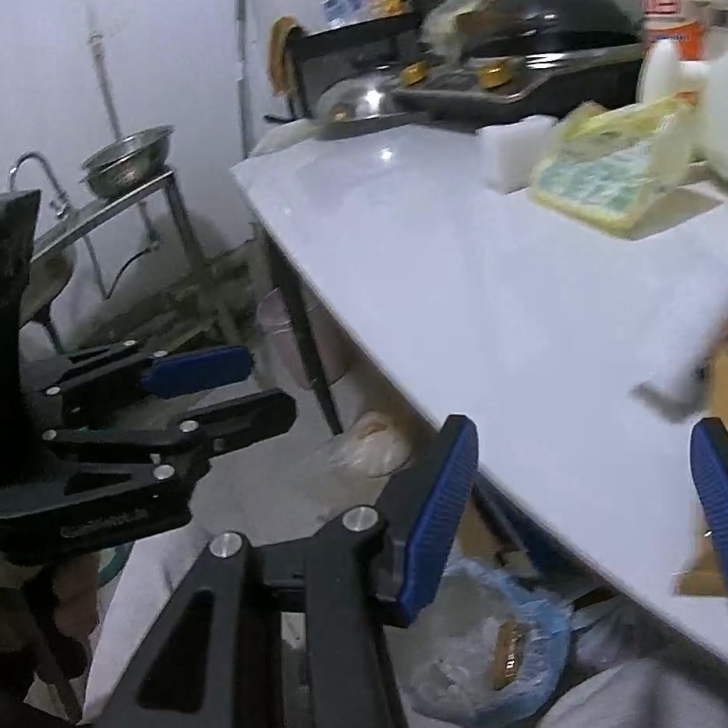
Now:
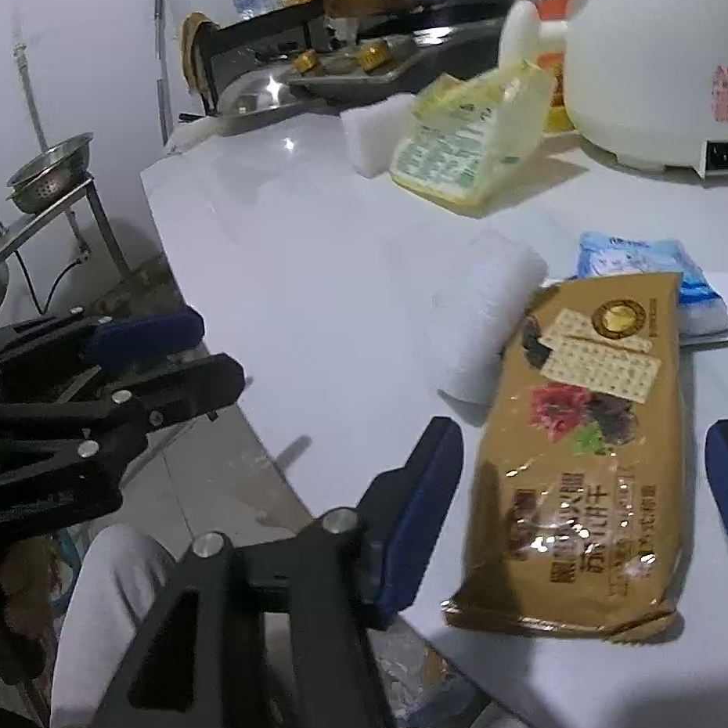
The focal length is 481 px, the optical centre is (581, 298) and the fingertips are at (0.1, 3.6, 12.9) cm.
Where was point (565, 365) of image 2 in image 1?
out of view
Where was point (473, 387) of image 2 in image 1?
[683, 388]
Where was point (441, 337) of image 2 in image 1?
[650, 346]
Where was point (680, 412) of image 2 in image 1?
out of view
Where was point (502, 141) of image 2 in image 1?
[653, 171]
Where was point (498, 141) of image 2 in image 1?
[650, 170]
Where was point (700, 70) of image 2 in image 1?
out of view
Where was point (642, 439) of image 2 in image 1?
out of view
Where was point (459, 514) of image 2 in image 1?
[674, 498]
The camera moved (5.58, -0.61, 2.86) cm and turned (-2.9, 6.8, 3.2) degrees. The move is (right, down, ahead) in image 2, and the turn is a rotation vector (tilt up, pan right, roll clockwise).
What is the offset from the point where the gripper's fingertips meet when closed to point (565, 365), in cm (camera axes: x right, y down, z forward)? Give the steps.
Match in image 1: out of view, so can't triangulate
Estimated depth ≈ 14.8 cm
Right of the camera = (x − centre x) × depth ÷ focal length = (565 − 581) × 14.8 ÷ 481 = -0.5 cm
Down from the camera = (y − centre y) × depth ÷ focal length = (365 − 298) × 14.8 ÷ 481 = 2.1 cm
From the fingertips = (right, down, depth) − fingertips = (-0.5, 2.1, 14.8) − (0.1, 3.6, 12.9) = (-0.6, -1.5, 1.9) cm
Would closing now pinch that exact spot? no
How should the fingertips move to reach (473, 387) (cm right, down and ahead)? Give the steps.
Match in image 1: (683, 388)
Lens distortion: small
Without the rotation = (683, 388) rotated by (2.9, -6.8, -3.2) degrees = (628, 358)
Shift in x = 628 − 473 = 155 px
Pixels from centre = 628 − 581 = 47 px
Depth = (focal length × move right − pixels from centre × move ahead) ÷ shift = (481 × 5.58 − 47 × 2.86) ÷ 155 = (2683.98 − 134.42) ÷ 155 = 2549.56 ÷ 155 = 16.4 cm
Right of the camera ≈ -3.8 cm
Down from the camera ≈ 3.2 cm
From the fingertips = (right, down, depth) − fingertips = (-3.8, 3.2, 16.4) − (0.1, 3.6, 12.9) = (-3.9, -0.4, 3.5) cm
Would closing now pinch that exact spot? no
